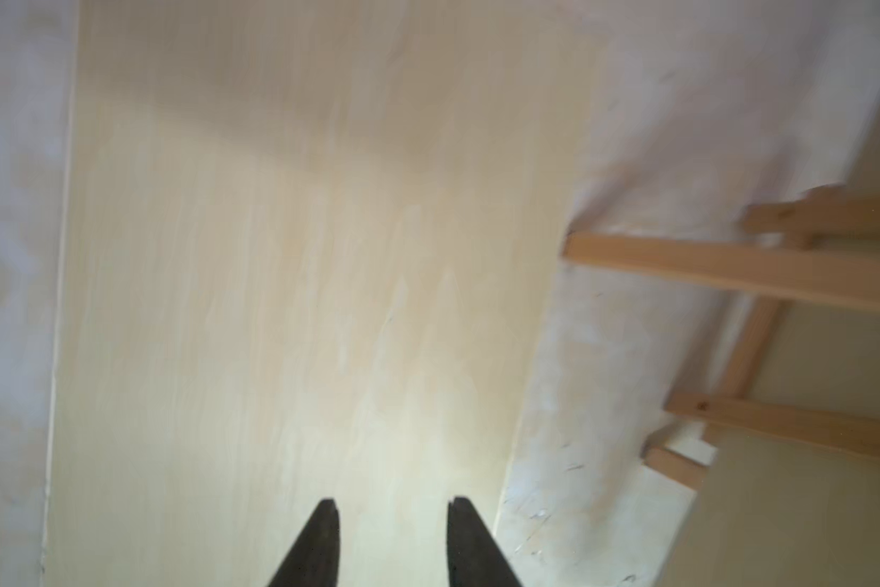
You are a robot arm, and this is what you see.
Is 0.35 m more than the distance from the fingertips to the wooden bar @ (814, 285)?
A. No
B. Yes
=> B
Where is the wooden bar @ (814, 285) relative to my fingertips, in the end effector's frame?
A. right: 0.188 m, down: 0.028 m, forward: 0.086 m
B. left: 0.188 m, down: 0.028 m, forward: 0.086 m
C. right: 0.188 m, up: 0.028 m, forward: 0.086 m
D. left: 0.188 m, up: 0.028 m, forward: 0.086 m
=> C
